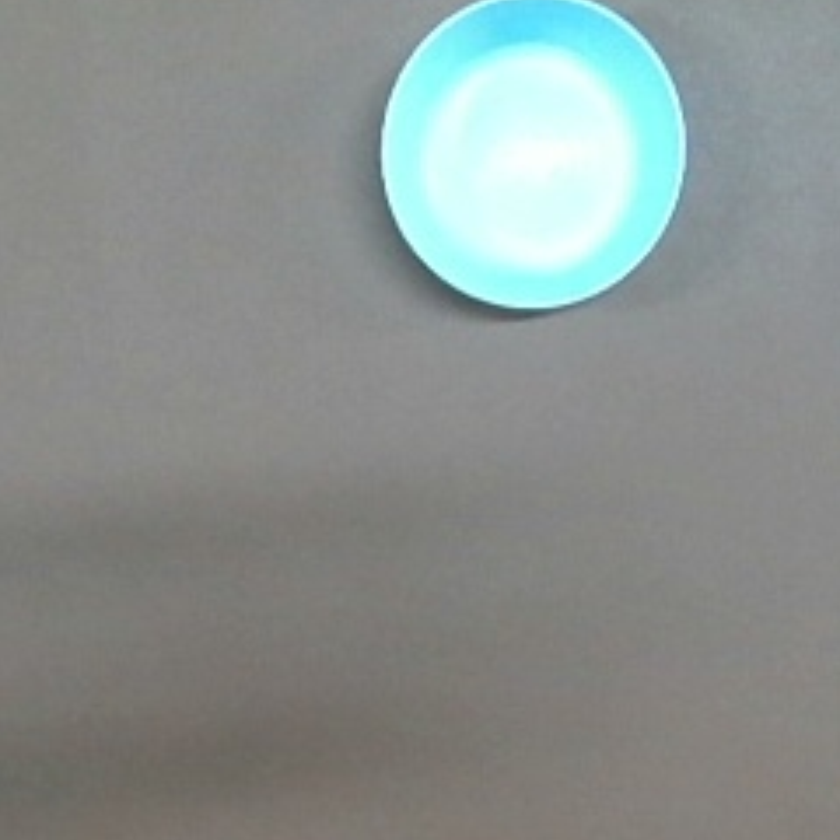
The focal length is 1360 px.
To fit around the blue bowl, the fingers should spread twelve centimetres.
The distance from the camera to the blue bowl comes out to fifty-seven centimetres.
